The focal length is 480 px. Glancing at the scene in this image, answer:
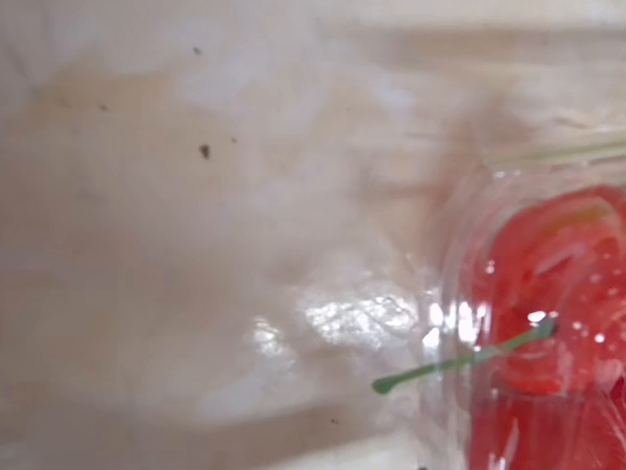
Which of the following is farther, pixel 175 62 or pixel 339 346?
pixel 339 346

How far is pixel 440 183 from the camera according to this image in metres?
0.099

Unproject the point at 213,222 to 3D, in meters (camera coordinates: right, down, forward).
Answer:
(-0.016, -0.001, 0.088)

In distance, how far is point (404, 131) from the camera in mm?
94

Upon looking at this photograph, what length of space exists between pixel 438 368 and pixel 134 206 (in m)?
0.074

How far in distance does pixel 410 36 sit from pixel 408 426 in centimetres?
8.2

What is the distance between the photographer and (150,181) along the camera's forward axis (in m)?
0.083

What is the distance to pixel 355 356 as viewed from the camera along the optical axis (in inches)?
4.09

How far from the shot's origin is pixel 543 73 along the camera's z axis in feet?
0.328

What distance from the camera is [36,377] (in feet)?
0.279

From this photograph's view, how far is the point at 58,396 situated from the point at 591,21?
125 mm

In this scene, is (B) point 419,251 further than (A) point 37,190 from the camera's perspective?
Yes

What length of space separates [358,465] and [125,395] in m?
0.056

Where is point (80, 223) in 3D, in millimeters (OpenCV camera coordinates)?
(-35, -1, 82)

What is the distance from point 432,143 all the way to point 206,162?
0.142 feet

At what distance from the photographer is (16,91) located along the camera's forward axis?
0.076 metres

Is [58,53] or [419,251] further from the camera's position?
[419,251]

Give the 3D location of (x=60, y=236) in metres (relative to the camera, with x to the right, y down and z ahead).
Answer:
(-0.038, 0.001, 0.081)

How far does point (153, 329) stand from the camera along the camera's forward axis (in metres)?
0.089

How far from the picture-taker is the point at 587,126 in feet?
0.352

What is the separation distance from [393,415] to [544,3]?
9.0cm
